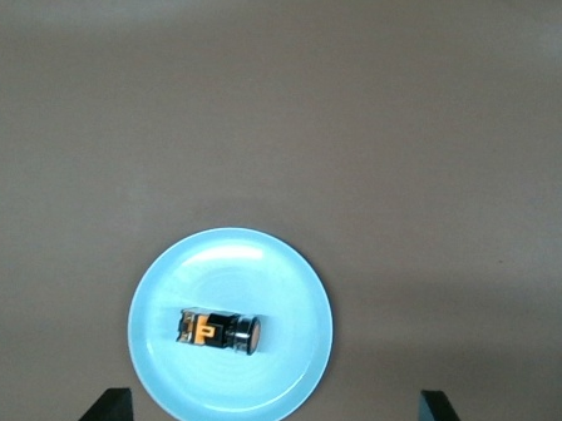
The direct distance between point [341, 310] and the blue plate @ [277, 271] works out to 2.8 inches.
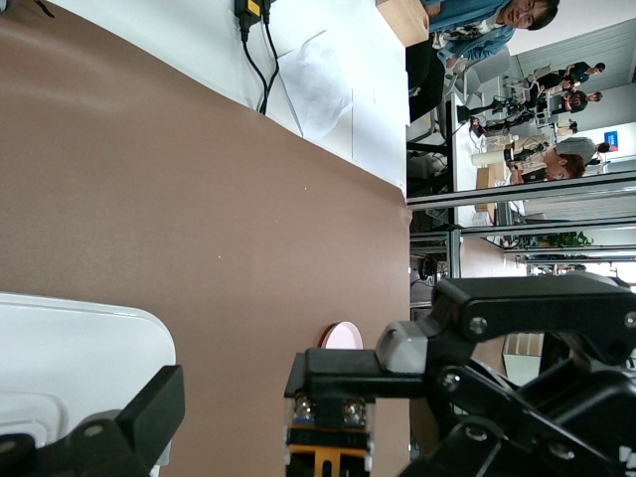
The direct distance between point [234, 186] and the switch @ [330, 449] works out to 23.6 inches.
